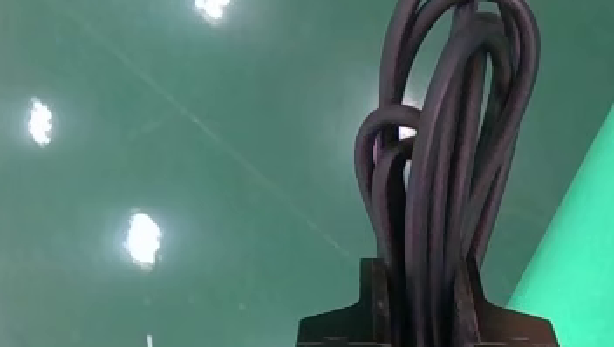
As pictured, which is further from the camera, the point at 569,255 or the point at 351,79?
the point at 351,79

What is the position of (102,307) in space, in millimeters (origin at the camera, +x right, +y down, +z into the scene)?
(-225, 150, 852)

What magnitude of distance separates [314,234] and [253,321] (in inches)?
4.49

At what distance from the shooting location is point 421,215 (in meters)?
0.150

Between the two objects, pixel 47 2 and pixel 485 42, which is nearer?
pixel 485 42

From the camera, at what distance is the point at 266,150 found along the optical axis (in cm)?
63.5

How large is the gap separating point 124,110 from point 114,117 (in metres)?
0.022

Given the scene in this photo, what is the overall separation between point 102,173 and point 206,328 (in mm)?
221

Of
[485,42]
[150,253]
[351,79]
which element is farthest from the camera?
[150,253]

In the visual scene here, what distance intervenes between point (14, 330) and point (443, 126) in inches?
39.47

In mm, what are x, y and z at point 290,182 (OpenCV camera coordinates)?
(-12, 8, 616)

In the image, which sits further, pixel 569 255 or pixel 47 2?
pixel 47 2

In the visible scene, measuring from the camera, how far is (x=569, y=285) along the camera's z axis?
44.1 centimetres

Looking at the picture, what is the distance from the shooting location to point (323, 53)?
58.2cm

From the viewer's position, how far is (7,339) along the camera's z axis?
1.047 metres

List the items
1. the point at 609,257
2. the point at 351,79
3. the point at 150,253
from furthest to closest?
1. the point at 150,253
2. the point at 351,79
3. the point at 609,257

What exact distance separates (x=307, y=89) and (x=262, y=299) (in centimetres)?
18.2

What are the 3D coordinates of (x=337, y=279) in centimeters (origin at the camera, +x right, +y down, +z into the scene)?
(2.4, 8.3, 58.2)

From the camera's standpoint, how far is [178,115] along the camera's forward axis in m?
0.722

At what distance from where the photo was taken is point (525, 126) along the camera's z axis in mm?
460

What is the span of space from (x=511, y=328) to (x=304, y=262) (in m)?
0.476

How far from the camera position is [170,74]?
72.7cm

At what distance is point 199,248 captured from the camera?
2.335 feet
